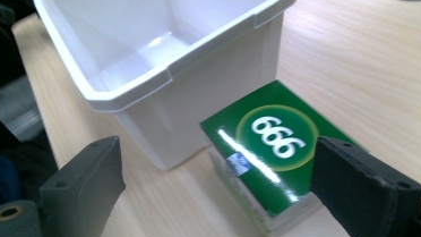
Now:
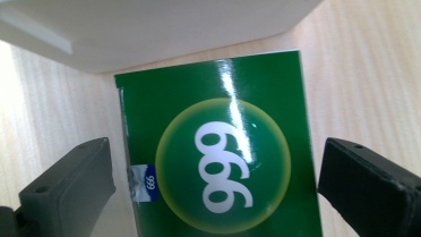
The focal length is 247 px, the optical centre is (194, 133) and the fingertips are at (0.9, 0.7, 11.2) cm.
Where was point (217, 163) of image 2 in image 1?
[272, 134]
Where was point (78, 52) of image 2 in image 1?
[172, 134]
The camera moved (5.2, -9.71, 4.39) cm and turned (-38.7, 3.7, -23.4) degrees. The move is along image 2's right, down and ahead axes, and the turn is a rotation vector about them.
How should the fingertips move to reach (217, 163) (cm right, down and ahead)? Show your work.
Same point in image 1: (272, 134)
Lens distortion: small
Corrected for the turn = (272, 134) rotated by (38.7, -3.7, 23.4) degrees = (300, -16)
Shift in y = -16 − 163 = -179 px
Pixels from centre = -16 − 133 = -149 px
Depth = (focal length × move down − pixels from centre × move ahead) / shift = (247 × (-9.71) − (-149) × 4.39) / (-179) = (-2398.37 − (-654.11)) / (-179) = -1744.26 / (-179) = 9.7 cm
Right of the camera = (x − centre x) × depth / focal length = (217 − 194) × 9.7 / 247 = 0.9 cm
Down from the camera = (y − centre y) × depth / focal length = (163 − 133) × 9.7 / 247 = 1.2 cm
Offset = (right, down, depth) − fingertips = (0.9, 1.2, 9.7) − (0.9, 0.7, 11.2) = (0.0, 0.5, -1.5) cm
Between the fingers? yes
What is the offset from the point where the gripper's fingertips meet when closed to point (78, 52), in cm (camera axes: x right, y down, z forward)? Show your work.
Same point in image 1: (172, 134)
Lens distortion: small
Corrected for the turn = (172, 134) rotated by (38.7, -3.7, 23.4) degrees = (191, -75)
Shift in y = -75 − 52 = -127 px
Pixels from centre = -75 − 133 = -208 px
Depth = (focal length × move down − pixels from centre × move ahead) / shift = (247 × (-9.71) − (-208) × 4.39) / (-127) = (-2398.37 − (-913.12)) / (-127) = -1485.25 / (-127) = 11.7 cm
Right of the camera = (x − centre x) × depth / focal length = (78 − 194) × 11.7 / 247 = -5.5 cm
Down from the camera = (y − centre y) × depth / focal length = (52 − 133) × 11.7 / 247 = -3.8 cm
Offset = (right, down, depth) − fingertips = (-5.5, -3.8, 11.7) − (0.9, 0.7, 11.2) = (-6.4, -4.5, 0.5) cm
Between the fingers? no
